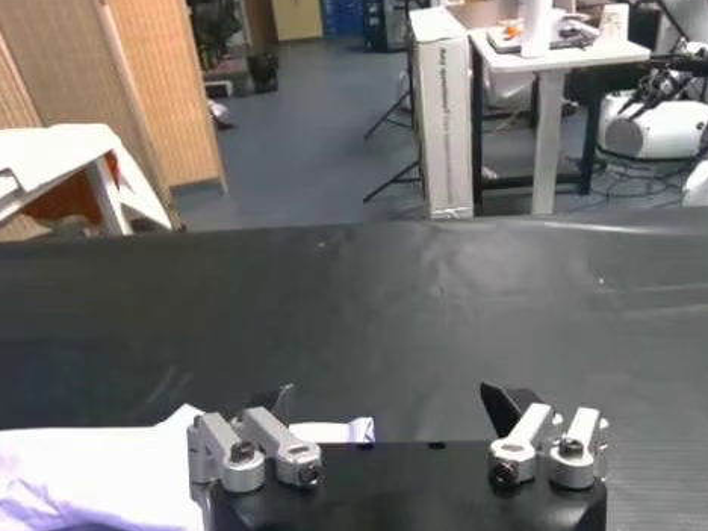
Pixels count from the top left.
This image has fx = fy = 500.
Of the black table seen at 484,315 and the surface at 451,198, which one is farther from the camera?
The surface at 451,198.
